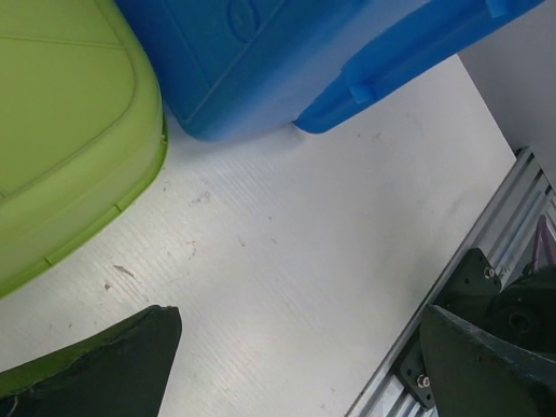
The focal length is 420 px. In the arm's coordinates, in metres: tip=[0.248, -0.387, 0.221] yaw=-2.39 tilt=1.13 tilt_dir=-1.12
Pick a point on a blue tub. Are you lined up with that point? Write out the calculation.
Blue tub: at (246, 67)
Where the gripper would land if it went straight down: (156, 323)
Error right in the picture: about 0.006 m
Error up in the picture: about 0.135 m
Picture right, in the arm's axes = (cos(yaw), sin(yaw)) = (cos(-2.39), sin(-2.39)) = (-0.731, -0.683)
Picture up, in the arm's axes = (-sin(yaw), cos(yaw)) = (0.683, -0.731)
Move = error right * picture right + error up * picture up = 0.006 * (-0.731, -0.683) + 0.135 * (0.683, -0.731) = (0.088, -0.103) m
New position = tip + move = (0.248, -0.387) + (0.088, -0.103) = (0.336, -0.490) m
Distance to move = sqrt(0.088^2 + (-0.103)^2) = 0.135 m
Lined up (within 0.02 m)? 0.135 >= 0.02, so no
